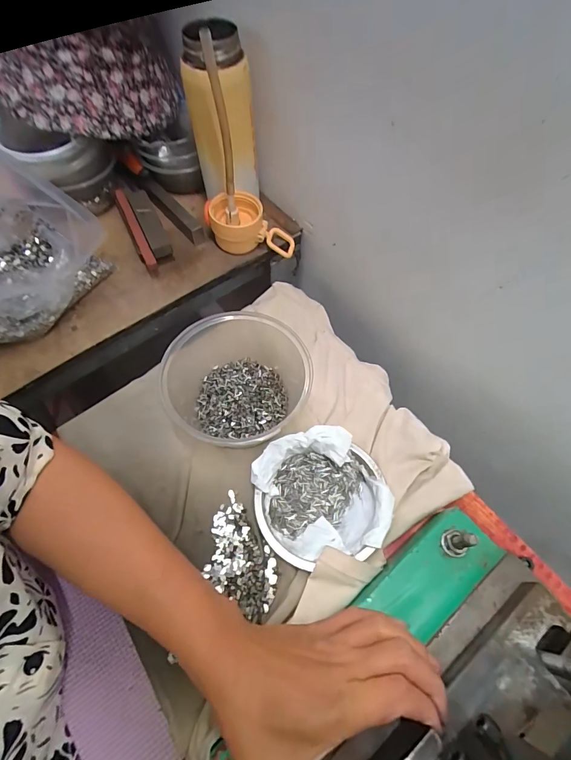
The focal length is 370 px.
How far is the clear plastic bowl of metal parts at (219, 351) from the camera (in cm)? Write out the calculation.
Edges: (160, 380), (312, 380)
Real span: about 15.7 cm
Span in the image = 312 - 160 = 152 px
Distance from the camera = focal length * real span / span in the image = 370 * 15.7 / 152 = 38.2 cm
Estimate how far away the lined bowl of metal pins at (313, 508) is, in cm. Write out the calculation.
Edges: (312, 427), (312, 571)
Real span: about 13.9 cm
Span in the image = 571 - 427 = 144 px
Distance from the camera = focal length * real span / span in the image = 370 * 13.9 / 144 = 35.7 cm
